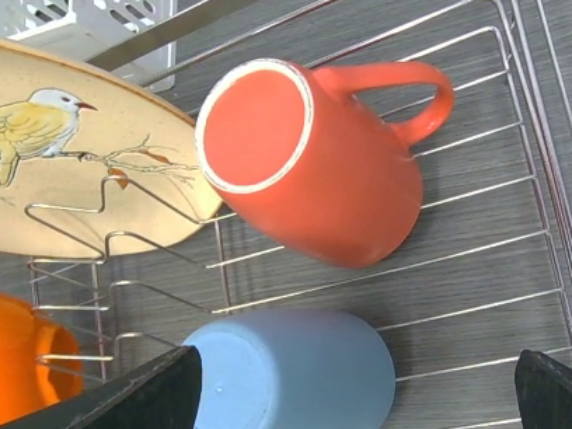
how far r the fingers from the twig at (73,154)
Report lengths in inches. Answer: 9.3 in
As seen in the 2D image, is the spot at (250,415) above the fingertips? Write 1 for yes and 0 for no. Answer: 0
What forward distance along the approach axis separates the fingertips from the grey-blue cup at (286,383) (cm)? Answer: 2.4 cm
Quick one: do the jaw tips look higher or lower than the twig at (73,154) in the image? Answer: lower
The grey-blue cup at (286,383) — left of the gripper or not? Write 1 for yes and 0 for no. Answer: 1
